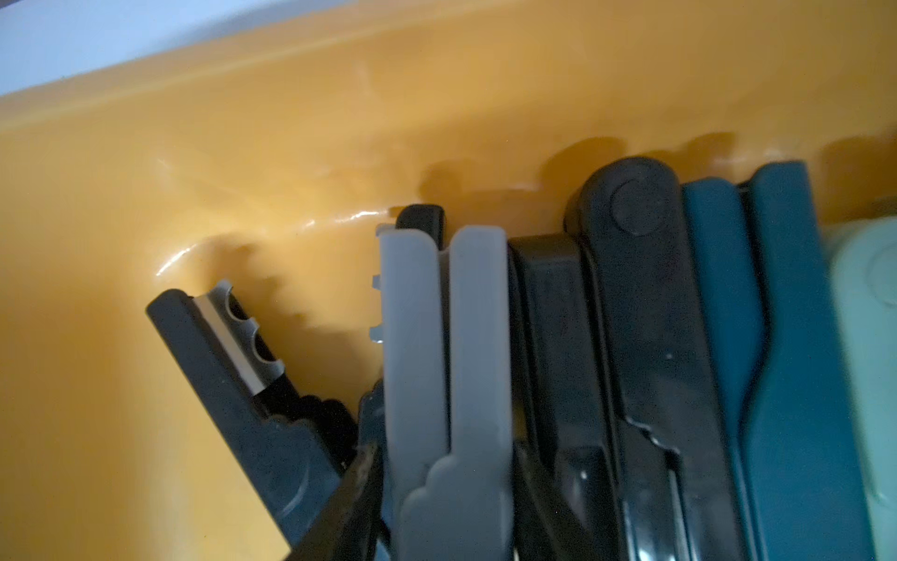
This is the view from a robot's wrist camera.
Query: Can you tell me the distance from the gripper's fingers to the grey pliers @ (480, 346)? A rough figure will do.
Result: 4 cm
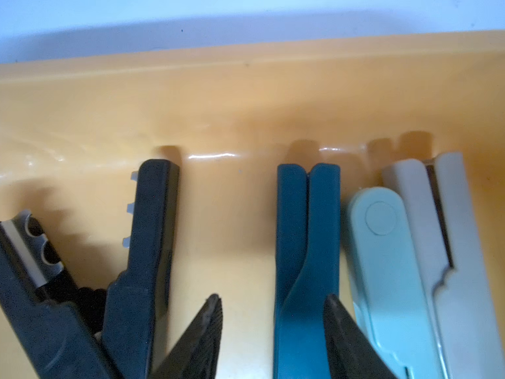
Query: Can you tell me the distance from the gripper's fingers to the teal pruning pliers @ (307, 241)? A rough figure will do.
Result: 3 cm
